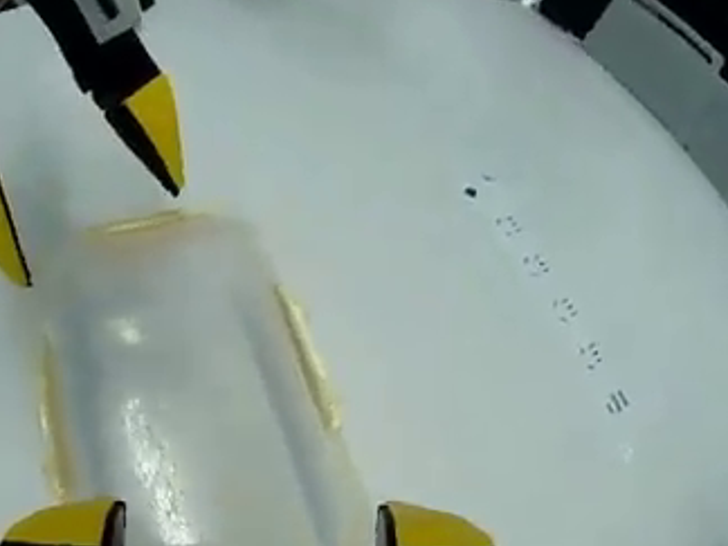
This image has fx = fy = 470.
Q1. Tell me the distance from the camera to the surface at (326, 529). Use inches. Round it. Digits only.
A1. 9

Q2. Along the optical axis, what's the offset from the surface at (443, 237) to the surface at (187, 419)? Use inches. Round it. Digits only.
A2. -5

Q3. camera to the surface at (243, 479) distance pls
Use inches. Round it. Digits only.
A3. 9

